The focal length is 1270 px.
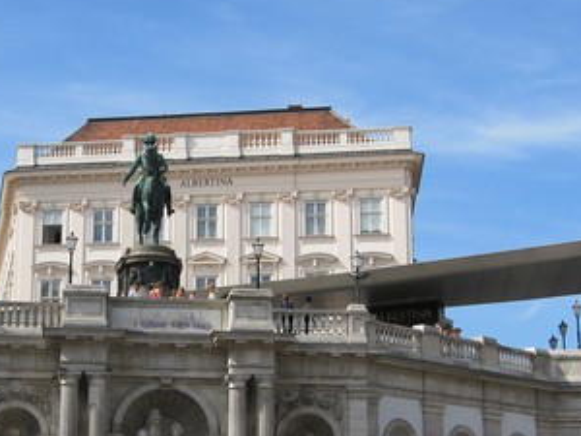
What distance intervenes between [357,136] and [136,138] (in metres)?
12.8

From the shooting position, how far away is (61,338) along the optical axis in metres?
34.9

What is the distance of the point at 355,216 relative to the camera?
7160 centimetres

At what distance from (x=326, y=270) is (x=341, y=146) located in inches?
287

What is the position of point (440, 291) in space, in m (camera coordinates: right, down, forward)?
(5.74, 2.84, 49.24)

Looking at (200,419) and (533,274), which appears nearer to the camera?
(200,419)

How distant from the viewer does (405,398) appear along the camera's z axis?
39.8 metres

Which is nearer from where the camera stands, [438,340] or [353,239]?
[438,340]

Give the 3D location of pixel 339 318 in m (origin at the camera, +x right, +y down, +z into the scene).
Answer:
(1.47, 3.01, 38.00)

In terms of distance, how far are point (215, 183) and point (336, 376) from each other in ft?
117

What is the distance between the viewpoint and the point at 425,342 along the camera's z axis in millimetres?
40772

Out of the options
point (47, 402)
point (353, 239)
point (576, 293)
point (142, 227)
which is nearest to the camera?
point (47, 402)

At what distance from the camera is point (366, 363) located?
125 ft

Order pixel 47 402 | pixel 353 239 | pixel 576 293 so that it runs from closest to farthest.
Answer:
pixel 47 402
pixel 576 293
pixel 353 239

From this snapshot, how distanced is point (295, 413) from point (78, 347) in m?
6.82

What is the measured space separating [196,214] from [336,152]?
8.63m

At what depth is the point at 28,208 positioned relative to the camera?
7265 cm

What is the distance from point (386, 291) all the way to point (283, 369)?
13.0m

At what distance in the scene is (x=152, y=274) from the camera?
4138cm

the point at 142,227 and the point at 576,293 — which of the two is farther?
the point at 576,293

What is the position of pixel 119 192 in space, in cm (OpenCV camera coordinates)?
(-978, -145, 7209)

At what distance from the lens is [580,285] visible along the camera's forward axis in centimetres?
4923

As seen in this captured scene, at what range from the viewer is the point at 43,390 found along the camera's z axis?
3561 cm
